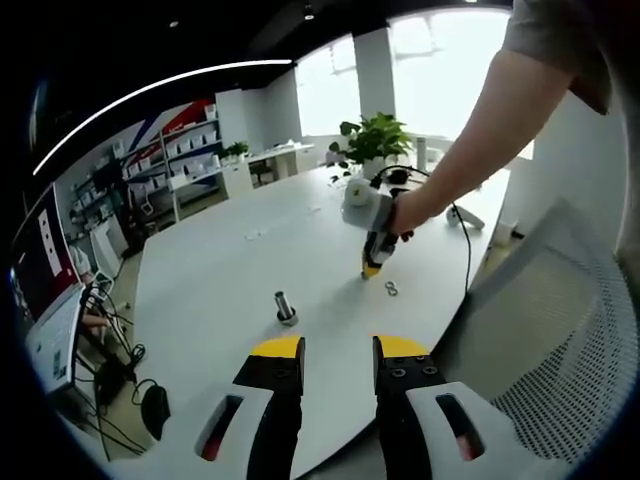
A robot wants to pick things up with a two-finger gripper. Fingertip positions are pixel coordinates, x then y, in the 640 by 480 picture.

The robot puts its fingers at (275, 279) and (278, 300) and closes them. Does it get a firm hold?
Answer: No

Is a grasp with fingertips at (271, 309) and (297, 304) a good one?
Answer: Yes

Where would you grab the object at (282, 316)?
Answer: [[267, 312], [301, 301]]

